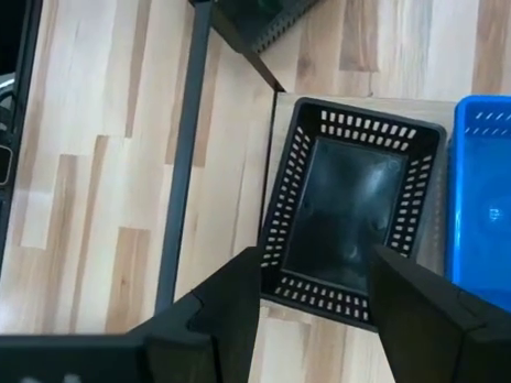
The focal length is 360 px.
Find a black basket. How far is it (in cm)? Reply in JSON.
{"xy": [347, 215], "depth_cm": 31.7}
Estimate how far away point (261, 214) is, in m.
0.370
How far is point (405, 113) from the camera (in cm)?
31.4
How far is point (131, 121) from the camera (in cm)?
40.1
